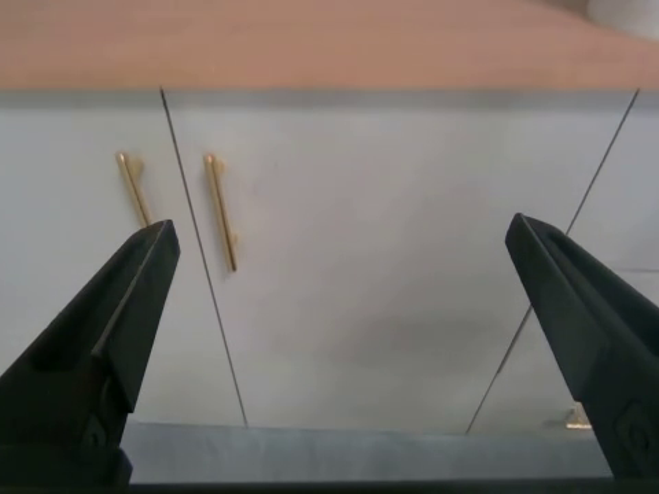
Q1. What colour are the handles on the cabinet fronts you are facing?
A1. Gold or brass

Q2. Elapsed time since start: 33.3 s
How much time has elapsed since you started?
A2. 33.3 s

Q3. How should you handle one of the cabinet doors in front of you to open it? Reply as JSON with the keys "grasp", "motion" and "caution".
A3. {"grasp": "close the gripper around the slim bar handle", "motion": "pull gently outward, following the arc of the door as it swings", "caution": "avoid scraping the door surface with the fingers"}

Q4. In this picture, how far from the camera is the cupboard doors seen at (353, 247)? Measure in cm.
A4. 49.7 centimeters.

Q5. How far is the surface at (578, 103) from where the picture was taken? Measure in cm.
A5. 37.9 centimeters.

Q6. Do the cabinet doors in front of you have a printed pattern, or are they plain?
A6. The doors are plain and smooth, with no printed pattern.

